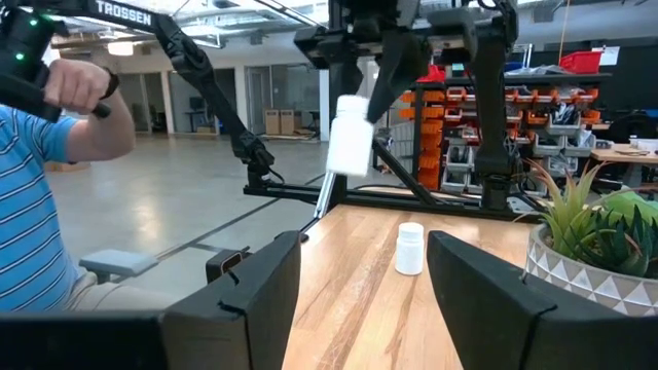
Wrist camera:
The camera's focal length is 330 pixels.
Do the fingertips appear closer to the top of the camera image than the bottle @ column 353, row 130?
no
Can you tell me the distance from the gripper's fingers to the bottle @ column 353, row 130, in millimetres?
approximately 204 millimetres
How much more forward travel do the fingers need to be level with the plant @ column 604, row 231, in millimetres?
approximately 139 millimetres
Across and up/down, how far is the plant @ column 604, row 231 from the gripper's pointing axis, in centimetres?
right by 20.7 centimetres / down by 7.0 centimetres
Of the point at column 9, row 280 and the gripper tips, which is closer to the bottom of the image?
the point at column 9, row 280
